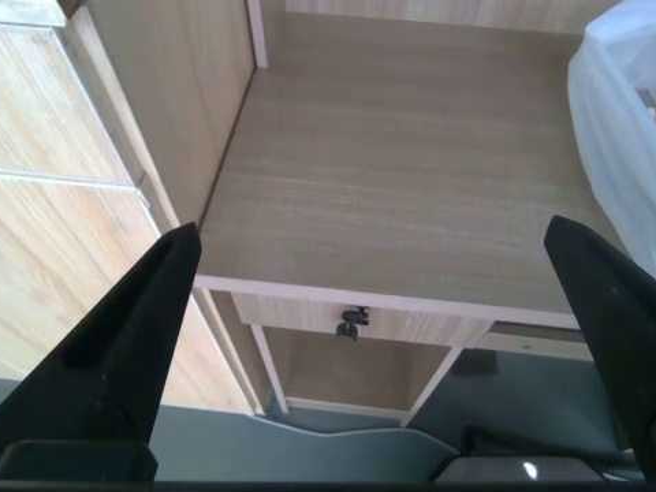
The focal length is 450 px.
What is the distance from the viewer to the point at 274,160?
0.511m

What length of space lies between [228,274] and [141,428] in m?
0.342

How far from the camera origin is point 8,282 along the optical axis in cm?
52.2

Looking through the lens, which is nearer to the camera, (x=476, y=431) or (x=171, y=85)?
(x=171, y=85)

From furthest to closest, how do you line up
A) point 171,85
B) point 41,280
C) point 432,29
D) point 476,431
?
1. point 476,431
2. point 432,29
3. point 41,280
4. point 171,85

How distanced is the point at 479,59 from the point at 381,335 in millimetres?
408

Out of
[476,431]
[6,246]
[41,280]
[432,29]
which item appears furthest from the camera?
[476,431]

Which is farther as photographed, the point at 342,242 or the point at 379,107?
the point at 379,107

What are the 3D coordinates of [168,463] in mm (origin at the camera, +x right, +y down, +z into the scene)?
(-351, 481, 980)

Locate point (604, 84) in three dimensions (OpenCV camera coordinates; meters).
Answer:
(0.272, -0.159, 0.443)

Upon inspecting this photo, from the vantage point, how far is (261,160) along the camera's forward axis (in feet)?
1.676

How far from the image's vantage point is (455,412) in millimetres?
1035

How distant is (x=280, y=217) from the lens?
467 mm

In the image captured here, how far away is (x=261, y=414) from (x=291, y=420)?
0.227 ft

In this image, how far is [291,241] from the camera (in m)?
0.453

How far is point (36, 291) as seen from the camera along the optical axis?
535 millimetres

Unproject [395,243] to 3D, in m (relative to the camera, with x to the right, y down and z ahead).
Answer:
(0.067, -0.001, 0.453)

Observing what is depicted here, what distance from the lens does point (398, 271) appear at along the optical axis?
17.14 inches

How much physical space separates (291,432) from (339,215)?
70.5 centimetres

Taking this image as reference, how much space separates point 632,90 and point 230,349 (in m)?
0.571

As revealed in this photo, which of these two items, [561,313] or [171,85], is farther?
[561,313]

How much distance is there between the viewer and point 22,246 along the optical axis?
442mm

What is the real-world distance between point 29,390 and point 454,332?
0.487m
